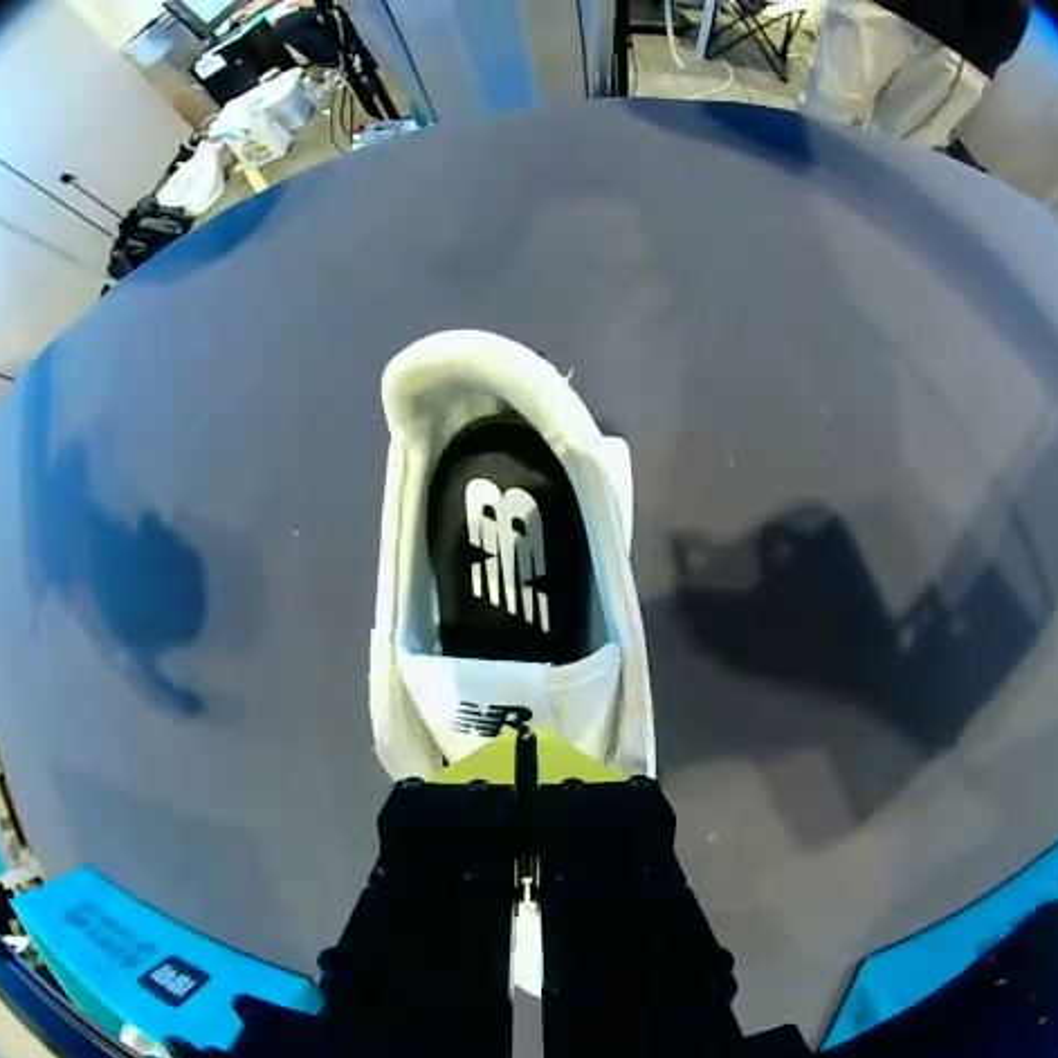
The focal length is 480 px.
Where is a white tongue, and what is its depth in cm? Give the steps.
Location: (470, 701)
Opposite edges: (418, 708), (613, 701)
Size in the image = √((613 - 418)² + (708 - 701)²) = 195 px
Real size ≈ 5.4 cm
Distance from the camera = focal length · real size / size in the image = 480 · 5.4 / 195 = 13.3 cm
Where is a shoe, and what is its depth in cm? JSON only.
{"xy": [511, 616], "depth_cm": 17.5}
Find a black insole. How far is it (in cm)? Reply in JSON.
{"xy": [511, 555], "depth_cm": 17.7}
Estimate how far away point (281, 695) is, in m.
0.235
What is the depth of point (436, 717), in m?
0.125
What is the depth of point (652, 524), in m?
0.213
